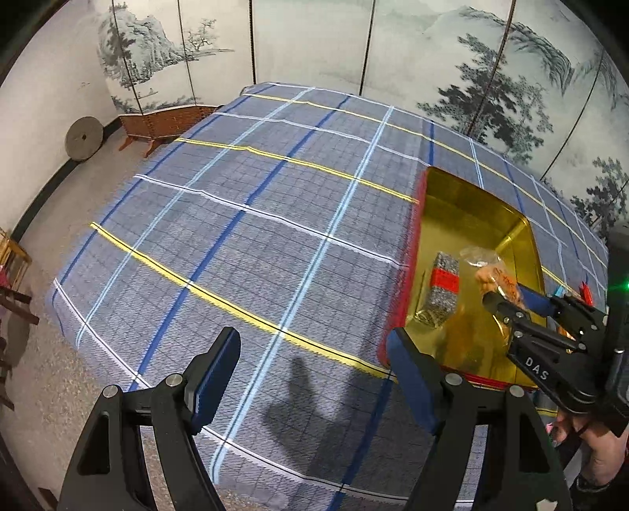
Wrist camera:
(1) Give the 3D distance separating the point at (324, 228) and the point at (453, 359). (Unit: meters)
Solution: 0.189 meters
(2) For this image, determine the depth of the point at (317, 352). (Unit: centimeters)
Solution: 19.2 centimeters
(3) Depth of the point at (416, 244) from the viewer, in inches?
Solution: 7.5 inches
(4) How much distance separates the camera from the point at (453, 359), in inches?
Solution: 7.6 inches
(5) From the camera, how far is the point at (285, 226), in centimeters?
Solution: 25.5 centimeters
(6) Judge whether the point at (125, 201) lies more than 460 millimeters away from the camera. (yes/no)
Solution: No
